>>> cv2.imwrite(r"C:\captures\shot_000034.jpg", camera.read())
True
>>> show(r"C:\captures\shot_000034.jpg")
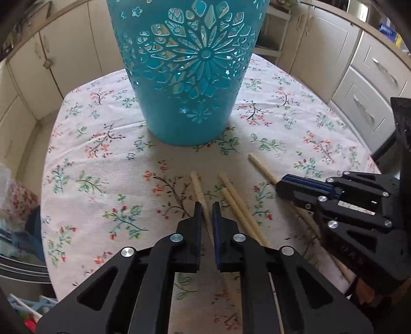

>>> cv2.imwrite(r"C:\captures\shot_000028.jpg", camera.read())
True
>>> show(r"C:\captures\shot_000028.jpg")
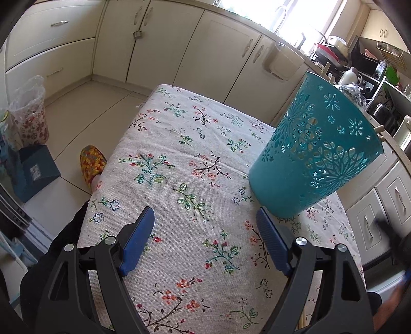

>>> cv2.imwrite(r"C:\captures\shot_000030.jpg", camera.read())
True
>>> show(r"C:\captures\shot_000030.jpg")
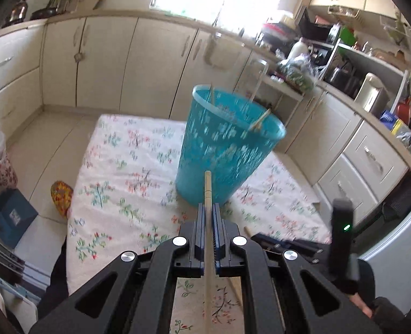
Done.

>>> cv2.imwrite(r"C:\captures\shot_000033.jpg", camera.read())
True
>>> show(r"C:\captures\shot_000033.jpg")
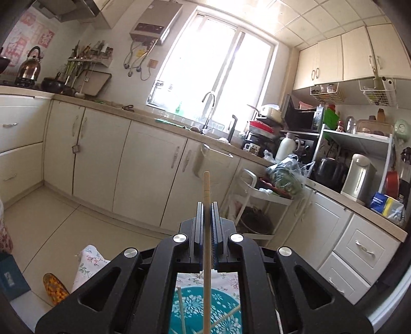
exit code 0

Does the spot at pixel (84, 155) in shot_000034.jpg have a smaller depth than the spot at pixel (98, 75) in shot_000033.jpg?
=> Yes.
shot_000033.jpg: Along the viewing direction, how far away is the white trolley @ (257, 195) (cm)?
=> 81.0 cm.
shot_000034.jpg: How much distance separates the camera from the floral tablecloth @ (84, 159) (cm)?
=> 14.6 cm.
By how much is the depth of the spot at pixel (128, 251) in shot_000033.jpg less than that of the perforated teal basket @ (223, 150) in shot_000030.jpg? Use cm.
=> 11.9 cm.
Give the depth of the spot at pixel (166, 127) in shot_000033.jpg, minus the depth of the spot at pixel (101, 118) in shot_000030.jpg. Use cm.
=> 57.9 cm.
